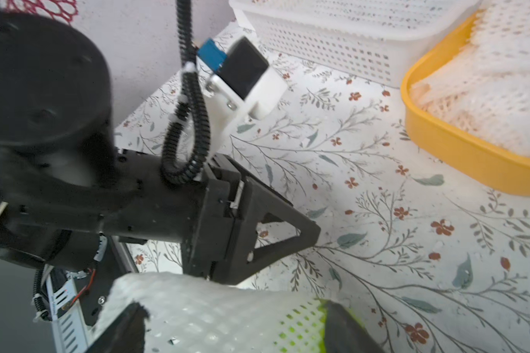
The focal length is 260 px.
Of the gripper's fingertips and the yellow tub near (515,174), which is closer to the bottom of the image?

the gripper's fingertips

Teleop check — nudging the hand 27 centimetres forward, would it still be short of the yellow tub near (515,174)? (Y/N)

N

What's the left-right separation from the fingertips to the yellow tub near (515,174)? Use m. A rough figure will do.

right: 0.24 metres

